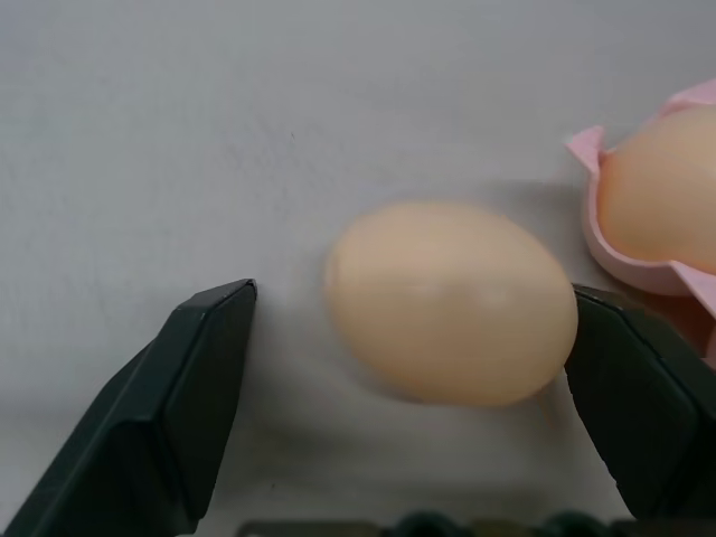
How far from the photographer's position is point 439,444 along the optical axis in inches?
3.54

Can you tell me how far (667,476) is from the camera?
0.063 metres

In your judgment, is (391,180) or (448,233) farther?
(391,180)

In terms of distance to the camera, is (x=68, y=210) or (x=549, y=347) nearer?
(x=549, y=347)

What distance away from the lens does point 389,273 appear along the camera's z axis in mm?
78

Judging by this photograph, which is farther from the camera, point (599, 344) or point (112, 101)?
point (112, 101)

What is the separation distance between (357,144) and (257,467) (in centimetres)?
8.7

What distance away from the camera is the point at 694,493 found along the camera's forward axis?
0.061 meters

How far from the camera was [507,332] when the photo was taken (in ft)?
0.244

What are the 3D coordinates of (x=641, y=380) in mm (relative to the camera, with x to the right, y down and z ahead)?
(44, 17, 67)

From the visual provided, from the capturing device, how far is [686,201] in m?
0.084

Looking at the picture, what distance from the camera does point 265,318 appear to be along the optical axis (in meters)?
0.101

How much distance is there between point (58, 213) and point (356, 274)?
7.9 centimetres

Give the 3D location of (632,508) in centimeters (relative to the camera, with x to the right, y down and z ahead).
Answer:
(4.4, 3.8, 7.0)

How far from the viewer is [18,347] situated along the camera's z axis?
0.093 metres

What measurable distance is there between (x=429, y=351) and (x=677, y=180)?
0.060 m

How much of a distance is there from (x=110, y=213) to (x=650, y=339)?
0.386 feet

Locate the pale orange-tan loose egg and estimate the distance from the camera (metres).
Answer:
[450,299], 0.075 metres
